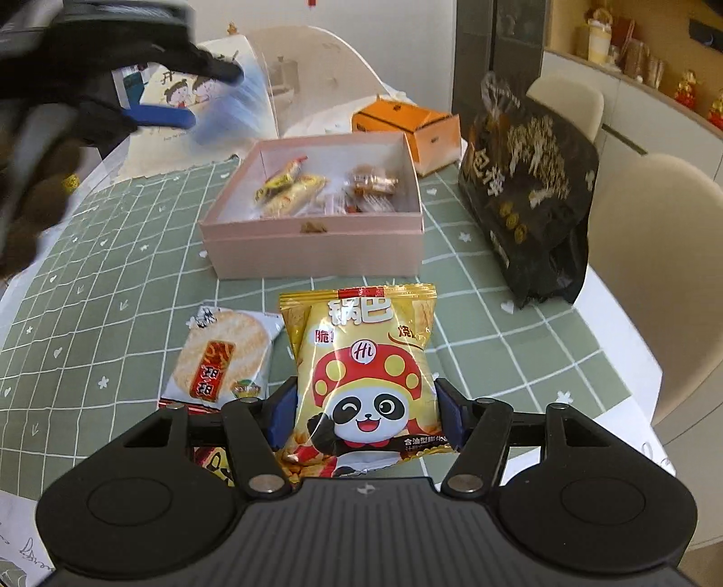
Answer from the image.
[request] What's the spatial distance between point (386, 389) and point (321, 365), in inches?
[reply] 1.0in
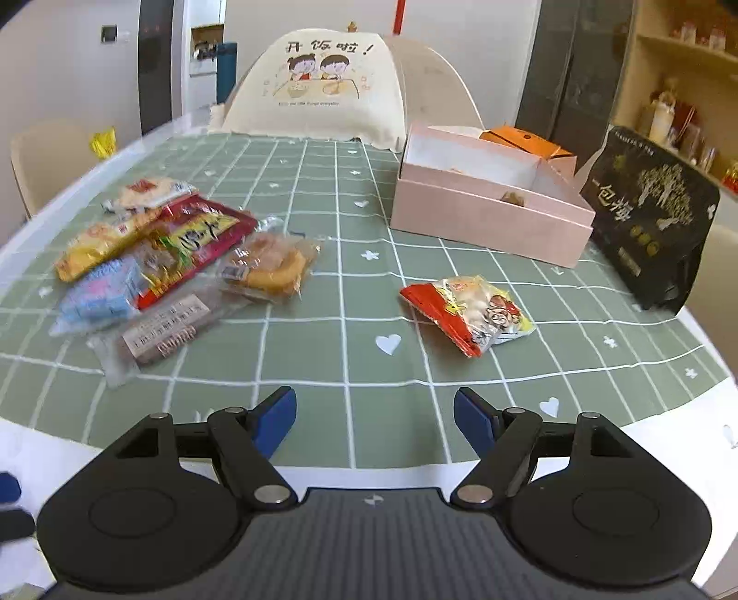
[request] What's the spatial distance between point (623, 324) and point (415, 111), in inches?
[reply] 29.2in
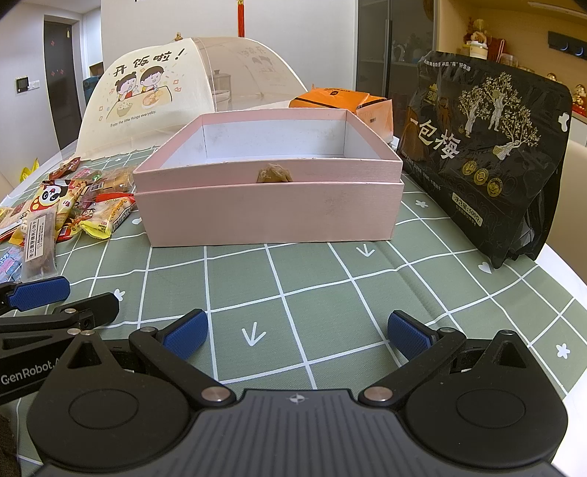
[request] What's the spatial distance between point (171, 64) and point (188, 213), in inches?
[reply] 18.0in
